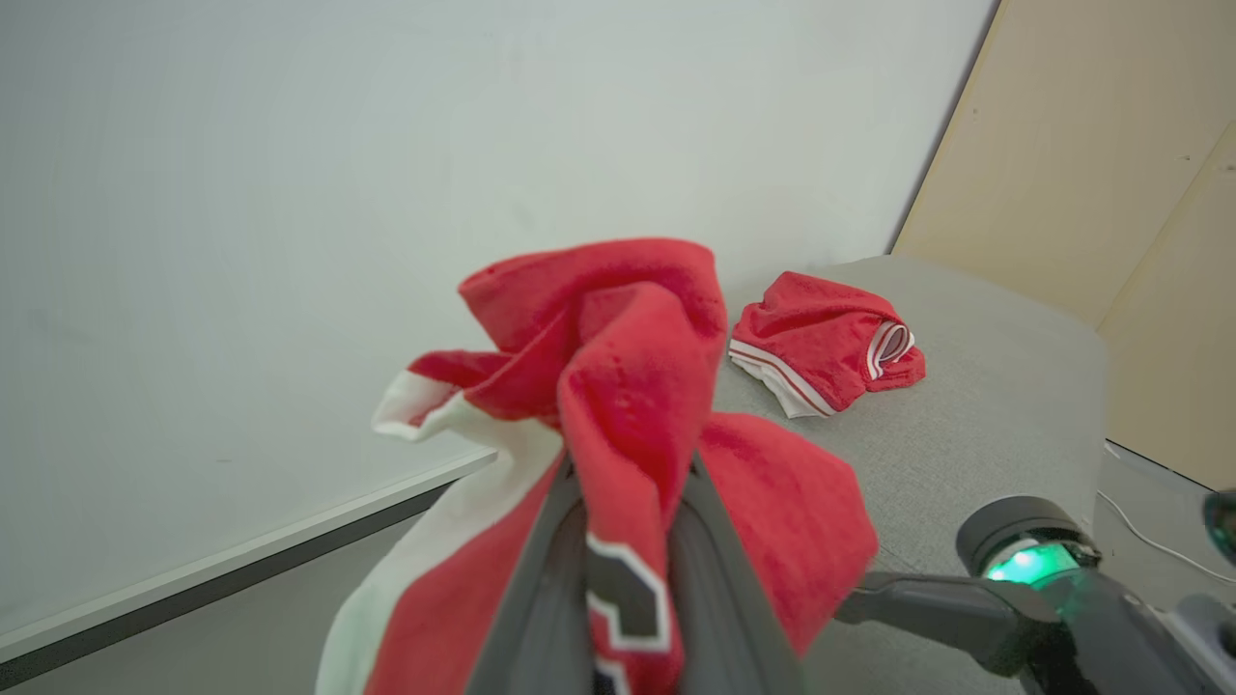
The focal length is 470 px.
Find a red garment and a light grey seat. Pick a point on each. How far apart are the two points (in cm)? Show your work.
Red garment: at (822, 341), depth: about 44.4 cm
Light grey seat: at (971, 437), depth: about 45.2 cm
Offset in the image plane: about 18.0 cm
Depth offset = 45.2 - 44.4 = 0.8 cm
Distance = sqrt(offset in the image plane^2 + depth offset^2) = sqrt(18.0^2 + 0.8^2) = 18.0 cm
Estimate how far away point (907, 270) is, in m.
0.870
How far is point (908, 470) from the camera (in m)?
0.412
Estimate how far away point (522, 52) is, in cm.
48.3
